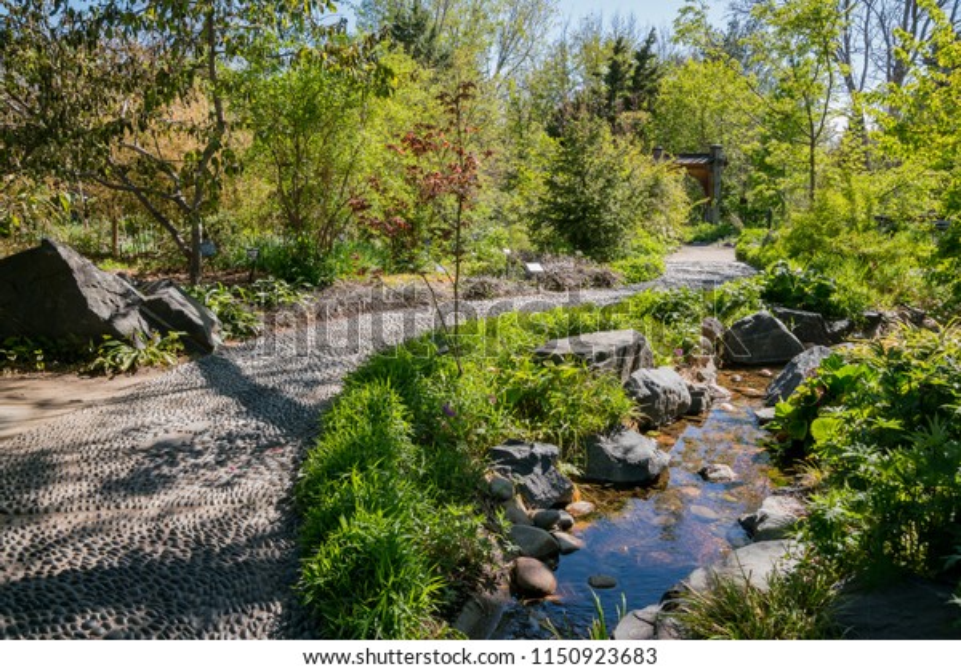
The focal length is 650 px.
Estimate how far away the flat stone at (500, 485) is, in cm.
383.6
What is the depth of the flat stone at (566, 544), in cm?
366.8
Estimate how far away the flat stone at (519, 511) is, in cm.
377.1
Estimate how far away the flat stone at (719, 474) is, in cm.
459.0
